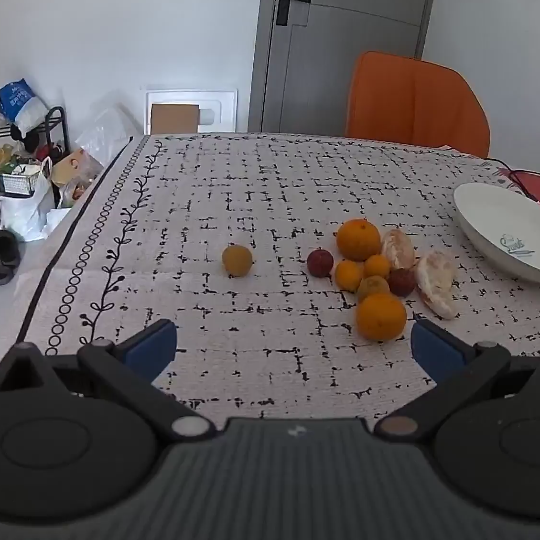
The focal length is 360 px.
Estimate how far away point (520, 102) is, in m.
1.047
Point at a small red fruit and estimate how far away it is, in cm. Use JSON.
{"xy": [318, 260], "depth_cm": 31.1}
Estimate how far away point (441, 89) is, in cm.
88.8
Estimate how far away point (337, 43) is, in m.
1.575
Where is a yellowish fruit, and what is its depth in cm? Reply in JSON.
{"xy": [380, 316], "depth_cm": 24.9}
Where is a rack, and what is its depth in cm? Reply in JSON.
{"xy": [56, 116], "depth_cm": 143.7}
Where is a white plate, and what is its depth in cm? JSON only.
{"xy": [513, 230], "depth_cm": 42.6}
